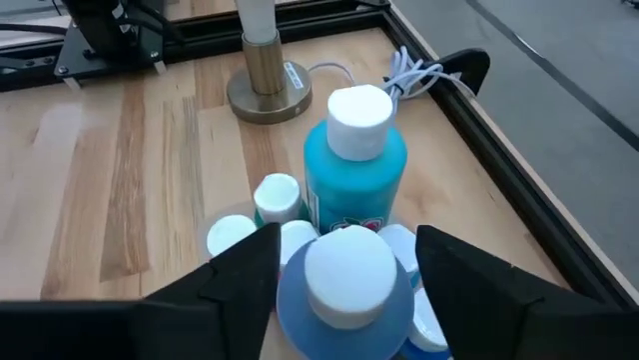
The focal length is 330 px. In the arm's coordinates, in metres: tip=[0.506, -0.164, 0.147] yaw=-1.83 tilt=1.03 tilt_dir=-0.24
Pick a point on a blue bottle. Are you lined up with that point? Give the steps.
Blue bottle: at (343, 294)
Spot straight below the gripper: (351, 237)
Offset right in the image ≈ -0.003 m
Offset up in the image ≈ -0.021 m
Image right, in the arm's axes = (cos(yaw), sin(yaw)) = (cos(-1.83), sin(-1.83)) = (-0.256, -0.967)
Image up, in the arm's axes = (-sin(yaw), cos(yaw)) = (0.967, -0.256)
Move = offset right * image right + offset up * image up = -0.003 * (-0.256, -0.967) + (-0.021) * (0.967, -0.256) = (-0.020, 0.008) m
Goal = tip + move = (0.506, -0.164) + (-0.020, 0.008) = (0.486, -0.156) m
Distance to move = sqrt((-0.020)^2 + 0.008^2) = 0.022 m
Lined up (within 0.02 m)? 0.022 >= 0.02, so no
